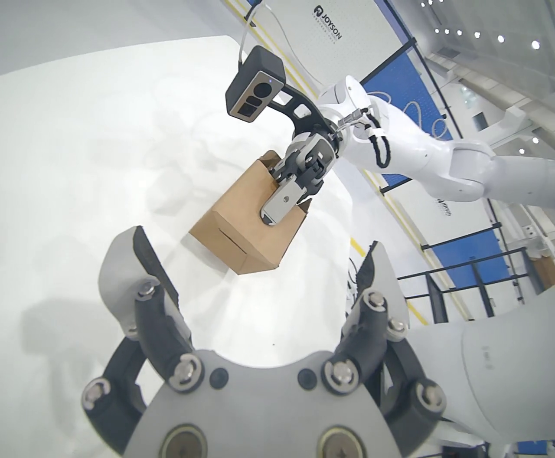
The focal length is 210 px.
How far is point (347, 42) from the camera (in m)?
2.149
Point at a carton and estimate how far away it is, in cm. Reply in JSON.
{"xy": [237, 225], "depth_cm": 18.0}
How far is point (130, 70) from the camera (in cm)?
27.2
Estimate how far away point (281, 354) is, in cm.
28.2
